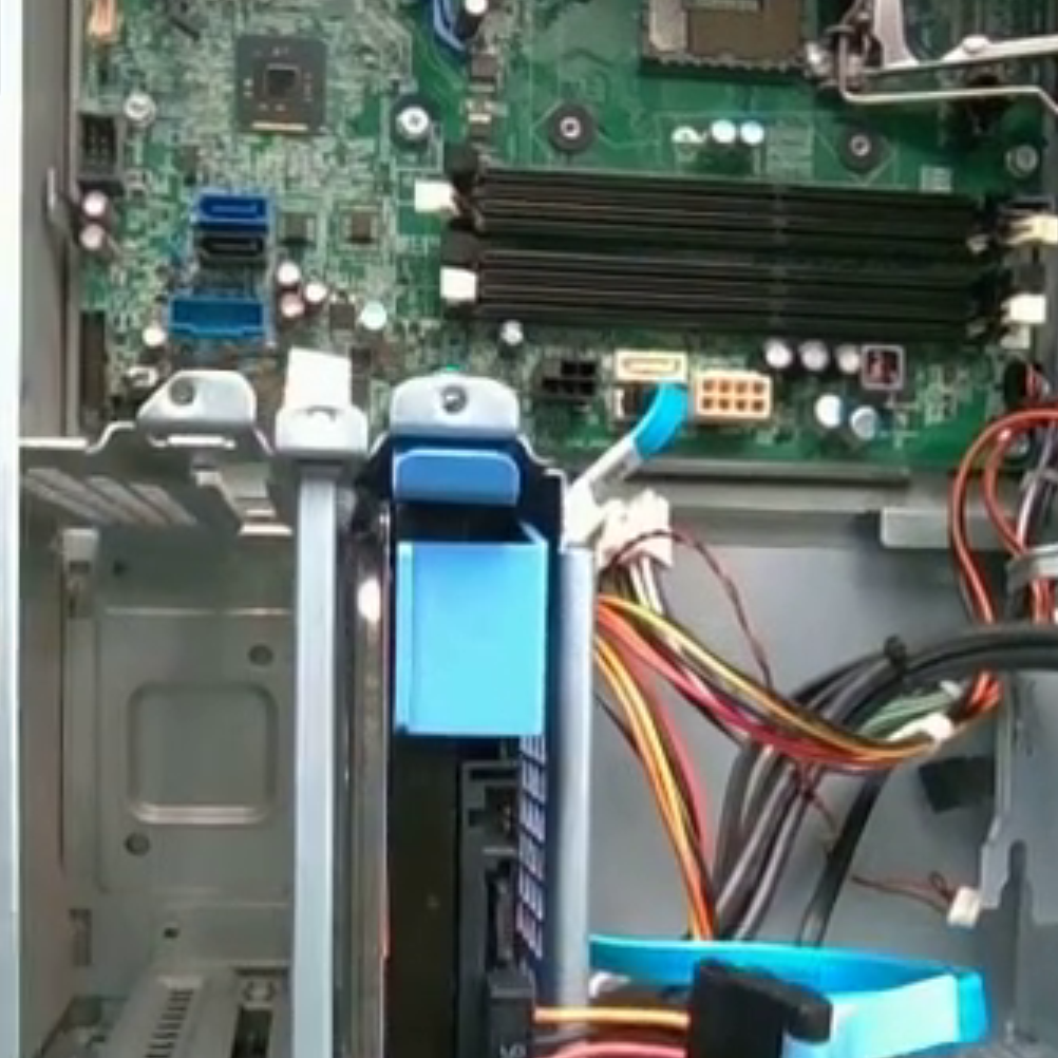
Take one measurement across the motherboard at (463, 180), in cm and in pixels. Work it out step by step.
True size ~ 24.5 cm
Opposite edges: (77, 180), (1034, 180)
Apparent size = 1034 - 77 = 957 px
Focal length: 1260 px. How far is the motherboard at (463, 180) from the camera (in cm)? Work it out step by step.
Distance from the camera = focal length * true size / apparent size = 1260 * 24.5 / 957 = 32.3 cm
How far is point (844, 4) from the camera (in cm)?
32.3
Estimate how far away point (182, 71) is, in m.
0.308
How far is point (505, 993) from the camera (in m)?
0.174
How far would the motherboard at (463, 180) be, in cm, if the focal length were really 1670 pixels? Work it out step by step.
Distance from the camera = focal length * true size / apparent size = 1670 * 24.5 / 957 = 42.8 cm
